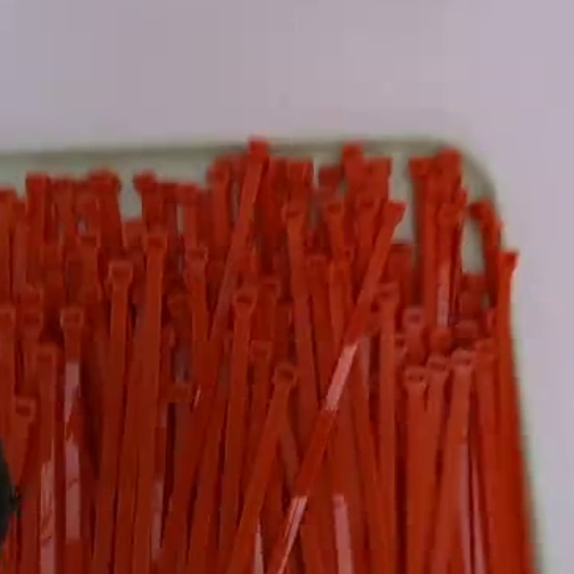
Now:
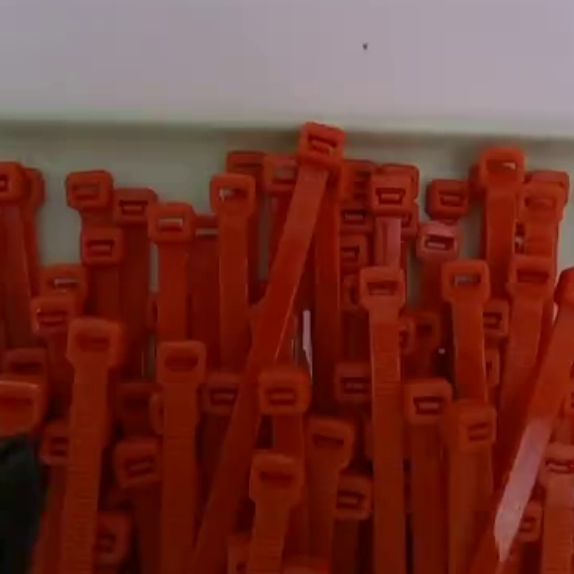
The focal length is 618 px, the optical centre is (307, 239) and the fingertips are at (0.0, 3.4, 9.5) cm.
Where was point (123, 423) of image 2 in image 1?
[170, 288]
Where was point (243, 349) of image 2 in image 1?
[226, 251]
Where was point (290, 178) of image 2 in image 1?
[245, 167]
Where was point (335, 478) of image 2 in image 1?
[273, 302]
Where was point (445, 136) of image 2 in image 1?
[326, 143]
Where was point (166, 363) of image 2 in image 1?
[189, 256]
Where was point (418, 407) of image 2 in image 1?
[311, 267]
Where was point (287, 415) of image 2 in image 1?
[248, 273]
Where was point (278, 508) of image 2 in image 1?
[246, 313]
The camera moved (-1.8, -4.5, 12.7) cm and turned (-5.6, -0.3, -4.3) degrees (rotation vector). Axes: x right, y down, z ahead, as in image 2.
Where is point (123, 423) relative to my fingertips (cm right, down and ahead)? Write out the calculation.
Same point in image 1: (170, 288)
Lens distortion: small
Corrected for the turn = (170, 288) rotated by (5.6, 0.3, 4.3) degrees = (173, 217)
Disparity in y = 217 - 423 = -206 px
Pixels from centre = 217 - 239 = -22 px
Depth = (focal length × move down - pixels from centre × move ahead) / disparity = (618 × (-4.5) - (-22) × 12.7) / (-206) = (-2781 - (-279.4)) / (-206) = -2501.6 / (-206) = 12.1 cm
Right of the camera = (x - centre x) × depth / focal length = (123 - 307) × 12.1 / 618 = -3.6 cm
Down from the camera = (y - centre y) × depth / focal length = (423 - 239) × 12.1 / 618 = 3.6 cm
From the fingertips = (right, down, depth) - fingertips = (-3.6, 3.6, 12.1) - (0.0, 3.4, 9.5) = (-3.6, 0.2, 2.6) cm
Between the fingers? no
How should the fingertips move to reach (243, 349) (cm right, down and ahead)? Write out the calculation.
Same point in image 1: (226, 251)
Lens distortion: small
Corrected for the turn = (226, 251) rotated by (5.6, 0.3, 4.3) degrees = (231, 185)
Disparity in y = 185 - 349 = -164 px
Pixels from centre = 185 - 239 = -54 px
Depth = (focal length × move down - pixels from centre × move ahead) / disparity = (618 × (-4.5) - (-54) × 12.7) / (-164) = (-2781 - (-685.8)) / (-164) = -2095.2 / (-164) = 12.8 cm
Right of the camera = (x - centre x) × depth / focal length = (243 - 307) × 12.8 / 618 = -1.3 cm
Down from the camera = (y - centre y) × depth / focal length = (349 - 239) × 12.8 / 618 = 2.3 cm
From the fingertips = (right, down, depth) - fingertips = (-1.3, 2.3, 12.8) - (0.0, 3.4, 9.5) = (-1.3, -1.1, 3.3) cm
Between the fingers? no
